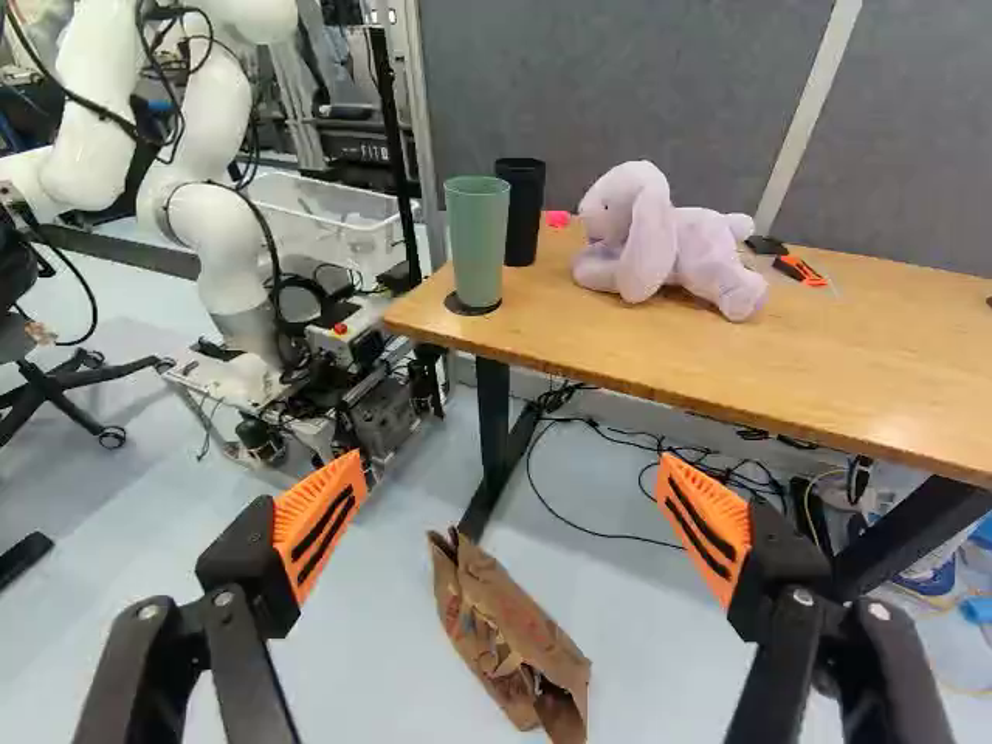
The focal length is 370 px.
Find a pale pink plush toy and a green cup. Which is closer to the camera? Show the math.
Pale pink plush toy: pixel (648, 244), depth ~ 51.3 cm
Green cup: pixel (476, 200), depth ~ 45.4 cm
Compare the depths: 45.4 < 51.3
Closer: green cup
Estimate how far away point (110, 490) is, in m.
1.130
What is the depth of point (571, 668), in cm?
62.7
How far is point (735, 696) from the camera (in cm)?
76.6
